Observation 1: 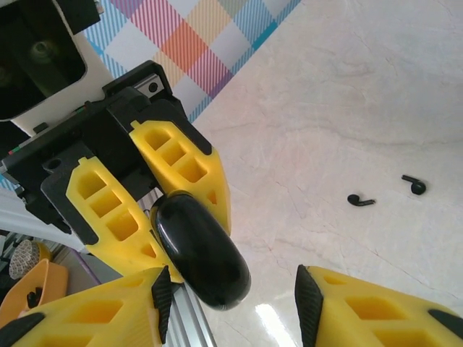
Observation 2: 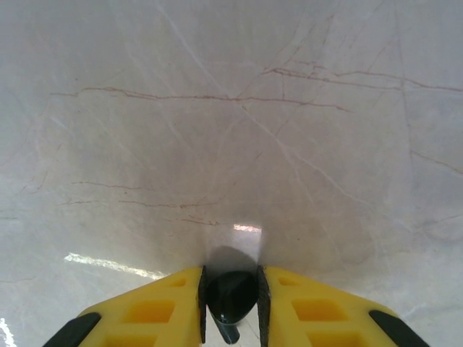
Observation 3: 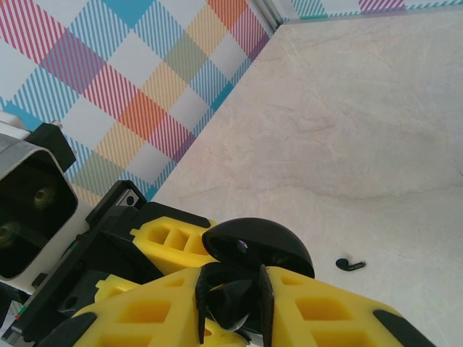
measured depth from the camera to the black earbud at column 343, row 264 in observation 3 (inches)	13.5
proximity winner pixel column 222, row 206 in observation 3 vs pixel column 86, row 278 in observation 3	pixel column 86, row 278 in observation 3
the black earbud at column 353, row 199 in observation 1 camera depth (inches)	14.7
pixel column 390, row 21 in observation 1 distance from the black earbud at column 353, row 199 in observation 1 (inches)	13.3
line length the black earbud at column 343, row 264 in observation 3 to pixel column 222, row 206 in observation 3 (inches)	9.7
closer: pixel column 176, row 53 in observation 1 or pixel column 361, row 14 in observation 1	pixel column 361, row 14 in observation 1
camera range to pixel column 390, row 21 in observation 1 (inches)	19.1
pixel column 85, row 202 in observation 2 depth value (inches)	3.4
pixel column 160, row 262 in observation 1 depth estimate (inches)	4.3
